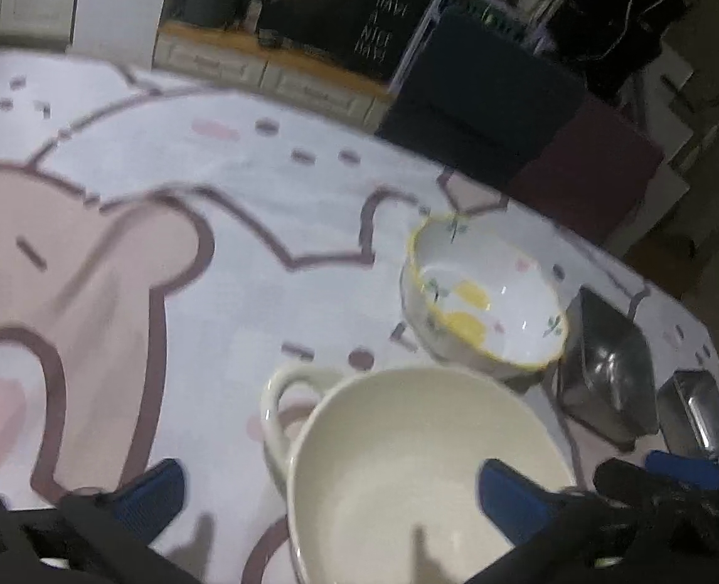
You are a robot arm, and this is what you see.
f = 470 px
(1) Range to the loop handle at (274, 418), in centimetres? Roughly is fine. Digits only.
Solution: 20
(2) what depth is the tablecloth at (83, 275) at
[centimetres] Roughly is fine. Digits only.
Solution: 26
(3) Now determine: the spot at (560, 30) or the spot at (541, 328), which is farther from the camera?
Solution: spot at (560, 30)
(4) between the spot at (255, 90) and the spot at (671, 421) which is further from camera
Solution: spot at (255, 90)
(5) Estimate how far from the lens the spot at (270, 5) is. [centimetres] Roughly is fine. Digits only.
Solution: 171
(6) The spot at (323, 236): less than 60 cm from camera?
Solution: Yes.
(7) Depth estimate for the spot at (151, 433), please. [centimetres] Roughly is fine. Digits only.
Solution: 22
